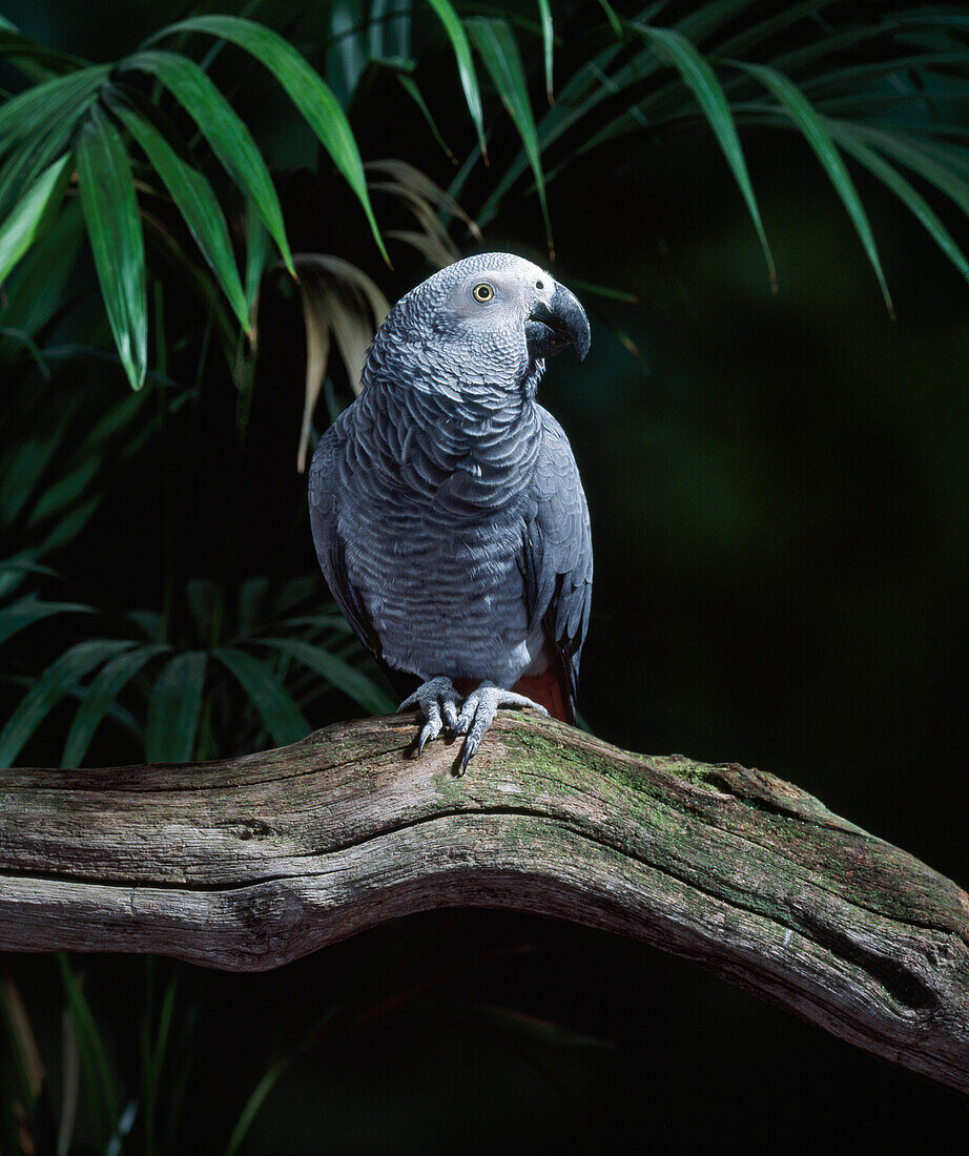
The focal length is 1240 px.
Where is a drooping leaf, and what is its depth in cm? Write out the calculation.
Pixel: (115, 239)
Endpoints: (94, 106), (138, 389)
Span in pixels = √((138 − 94)² + (389 − 106)²) = 286 px
True span ≈ 13.9 cm
Depth = focal length × true span ÷ span in pixels = 1240 × 13.9 ÷ 286 = 60.3 cm
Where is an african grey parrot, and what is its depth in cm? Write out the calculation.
Pixel: (461, 503)
Endpoints: (461, 263), (461, 771)
Span in pixels = 771 − 263 = 508 px
True span ≈ 25.1 cm
Depth = focal length × true span ÷ span in pixels = 1240 × 25.1 ÷ 508 = 61.3 cm
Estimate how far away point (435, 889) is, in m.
0.534
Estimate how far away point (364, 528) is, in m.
0.625
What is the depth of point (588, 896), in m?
0.528
